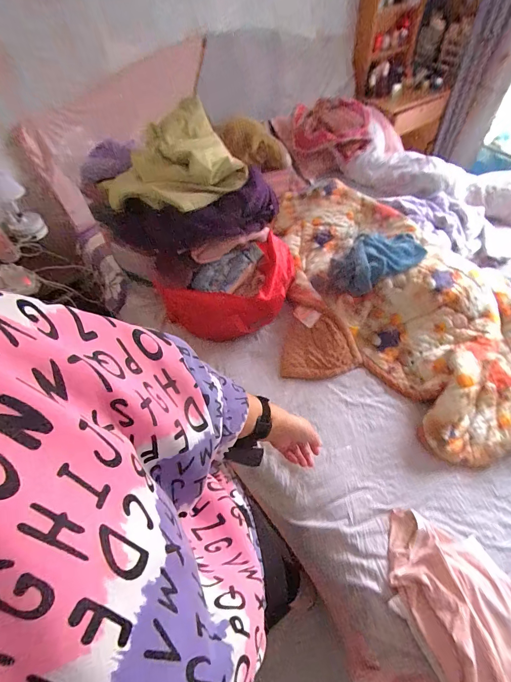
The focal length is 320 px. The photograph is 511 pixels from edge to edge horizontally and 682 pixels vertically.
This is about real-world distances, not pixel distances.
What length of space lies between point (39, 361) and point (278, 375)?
3.103 ft

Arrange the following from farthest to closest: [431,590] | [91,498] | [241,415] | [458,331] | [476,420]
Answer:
[458,331], [476,420], [431,590], [241,415], [91,498]

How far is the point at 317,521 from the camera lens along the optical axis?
2.605ft

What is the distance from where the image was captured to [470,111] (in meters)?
2.038

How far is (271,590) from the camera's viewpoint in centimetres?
105.8

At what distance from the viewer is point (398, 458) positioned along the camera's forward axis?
0.867 m

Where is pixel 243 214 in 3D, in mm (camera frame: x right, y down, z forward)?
(-30, -367, 983)

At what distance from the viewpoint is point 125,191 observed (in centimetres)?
95.3

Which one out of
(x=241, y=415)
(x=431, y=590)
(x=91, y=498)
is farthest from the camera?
(x=431, y=590)

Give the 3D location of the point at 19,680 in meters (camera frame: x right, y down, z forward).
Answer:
(-0.088, 0.128, 0.119)

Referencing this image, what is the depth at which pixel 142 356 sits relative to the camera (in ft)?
0.848

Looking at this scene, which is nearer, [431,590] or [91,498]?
[91,498]

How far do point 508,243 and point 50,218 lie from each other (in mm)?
2124

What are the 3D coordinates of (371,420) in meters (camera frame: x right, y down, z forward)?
(0.360, 0.247, 0.961)

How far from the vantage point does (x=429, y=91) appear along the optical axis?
209.4 cm

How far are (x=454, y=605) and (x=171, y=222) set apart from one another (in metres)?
1.170

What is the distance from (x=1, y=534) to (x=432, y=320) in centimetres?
115.6

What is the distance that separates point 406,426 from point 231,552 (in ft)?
2.558

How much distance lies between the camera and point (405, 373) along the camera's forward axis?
1.022 meters

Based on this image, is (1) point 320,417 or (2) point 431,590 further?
(1) point 320,417

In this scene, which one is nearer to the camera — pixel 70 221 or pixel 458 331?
pixel 458 331

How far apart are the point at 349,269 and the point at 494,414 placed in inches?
25.09

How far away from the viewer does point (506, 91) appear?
193.5 cm
